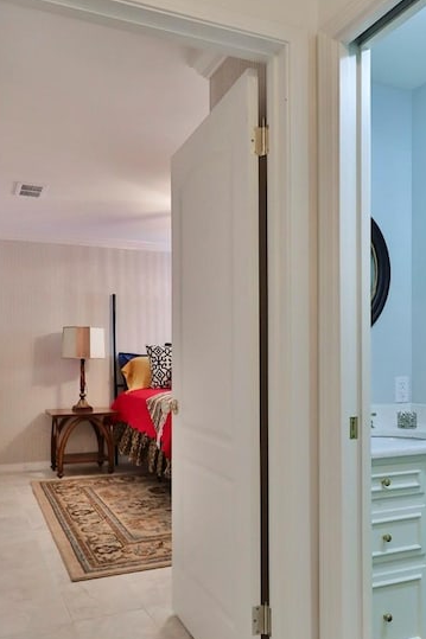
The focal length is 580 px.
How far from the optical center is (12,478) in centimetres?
556

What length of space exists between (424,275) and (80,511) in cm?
297

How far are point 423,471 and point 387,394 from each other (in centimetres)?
81

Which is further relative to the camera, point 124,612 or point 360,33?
point 124,612

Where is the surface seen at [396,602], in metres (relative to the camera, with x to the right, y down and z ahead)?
(0.67, 1.03, 1.94)

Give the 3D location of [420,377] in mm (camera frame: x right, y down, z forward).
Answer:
(1049, 298, 2839)

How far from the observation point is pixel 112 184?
14.7 feet

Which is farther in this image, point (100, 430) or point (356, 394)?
point (100, 430)

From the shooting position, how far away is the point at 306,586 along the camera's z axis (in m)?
1.62

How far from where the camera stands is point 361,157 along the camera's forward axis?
1708mm

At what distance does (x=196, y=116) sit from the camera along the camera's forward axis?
3.30m

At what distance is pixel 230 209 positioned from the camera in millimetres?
1985

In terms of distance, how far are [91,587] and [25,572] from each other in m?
0.45

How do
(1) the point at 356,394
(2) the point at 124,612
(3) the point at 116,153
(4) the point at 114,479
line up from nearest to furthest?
1. (1) the point at 356,394
2. (2) the point at 124,612
3. (3) the point at 116,153
4. (4) the point at 114,479

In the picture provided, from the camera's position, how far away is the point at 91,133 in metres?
3.56

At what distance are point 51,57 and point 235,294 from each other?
5.07 ft

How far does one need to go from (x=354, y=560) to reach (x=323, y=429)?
15.2 inches

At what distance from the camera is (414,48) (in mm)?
2676

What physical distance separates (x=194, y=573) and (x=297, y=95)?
70.3 inches

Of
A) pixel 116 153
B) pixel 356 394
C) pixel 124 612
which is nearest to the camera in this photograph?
pixel 356 394

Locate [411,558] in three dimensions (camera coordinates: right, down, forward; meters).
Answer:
(0.73, 0.88, 1.99)

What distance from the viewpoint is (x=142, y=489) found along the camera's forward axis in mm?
4935

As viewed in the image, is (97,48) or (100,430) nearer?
(97,48)
